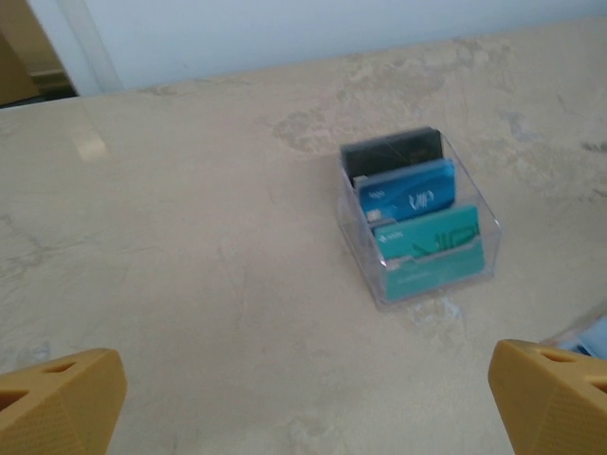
how far away is the blue credit card at (x=399, y=194) from the camera in this shot
No need to be exact.
Answer:
30 centimeters.
So if I just push forward from here, do I pass within 4 centimeters of the blue credit card at (x=399, y=194)? Answer yes or no.
Answer:
No.
What is the remaining forward travel for the fingers to reach the teal credit card at (x=432, y=250)? No need to be exact.
Answer:
19 centimeters.
distance left right from fingers to the teal credit card at (x=432, y=250)? No need to be exact.
Answer:
Right: 10 centimeters.
